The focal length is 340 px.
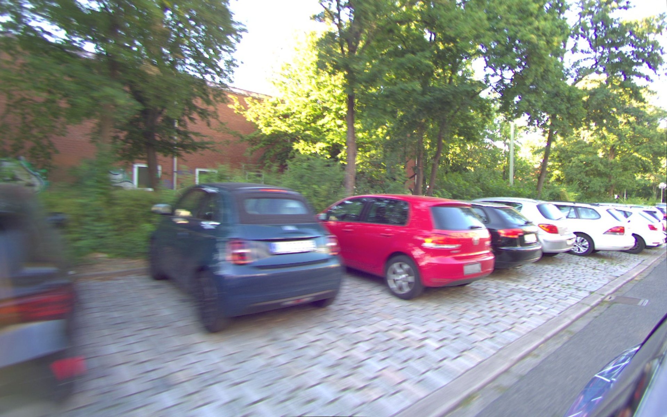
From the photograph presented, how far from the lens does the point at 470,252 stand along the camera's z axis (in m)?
4.96

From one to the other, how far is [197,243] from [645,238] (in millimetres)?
13398

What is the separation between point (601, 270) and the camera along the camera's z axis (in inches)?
312

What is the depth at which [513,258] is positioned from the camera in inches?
247

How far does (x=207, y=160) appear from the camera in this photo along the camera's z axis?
2402cm

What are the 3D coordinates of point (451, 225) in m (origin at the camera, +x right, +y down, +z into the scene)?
(1.69, 0.27, 4.76)

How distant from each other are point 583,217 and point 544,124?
3680mm

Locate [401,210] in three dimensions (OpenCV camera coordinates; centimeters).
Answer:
(112, 8, 532)

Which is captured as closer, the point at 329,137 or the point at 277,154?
the point at 329,137

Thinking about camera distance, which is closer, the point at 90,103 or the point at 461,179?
the point at 90,103

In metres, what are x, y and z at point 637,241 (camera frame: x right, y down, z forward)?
(9.89, 1.14, 11.04)

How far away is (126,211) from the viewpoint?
670cm

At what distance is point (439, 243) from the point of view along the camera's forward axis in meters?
4.78

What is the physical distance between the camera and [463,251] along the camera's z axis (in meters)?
4.86

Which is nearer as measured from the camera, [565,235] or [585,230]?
[565,235]

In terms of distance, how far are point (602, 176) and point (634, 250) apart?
18.6 m

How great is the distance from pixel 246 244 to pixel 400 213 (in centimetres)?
260

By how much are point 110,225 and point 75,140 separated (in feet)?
53.5

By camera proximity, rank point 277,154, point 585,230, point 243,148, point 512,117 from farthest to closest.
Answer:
point 277,154 → point 243,148 → point 512,117 → point 585,230

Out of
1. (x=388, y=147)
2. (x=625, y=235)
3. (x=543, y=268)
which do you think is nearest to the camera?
(x=543, y=268)

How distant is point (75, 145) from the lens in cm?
1920

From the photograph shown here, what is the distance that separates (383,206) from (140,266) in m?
4.16

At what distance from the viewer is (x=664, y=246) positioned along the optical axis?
497 inches
